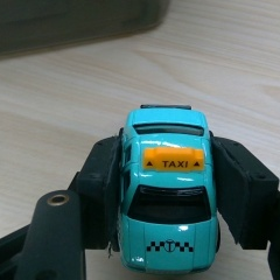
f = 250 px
Work out how far the small turquoise toy taxi at 168,193 is from the camera's viewpoint. In centimetres, please. Leave out the unit.
=> 7.3
Now find how far the small turquoise toy taxi at 168,193 is from pixel 201,212. In centimetres, please. Leave out the unit.
=> 1.1
For this image, determine the depth of pixel 239,176. In centimetres, please. Leave out the unit.
=> 7.0
How far does the camera sit from pixel 201,212, in centimetres? Leave out the unit.
=> 7.3
How far does pixel 59,216 lie from the point of view of this shot, in centimetres? Leave out the unit.
=> 5.9
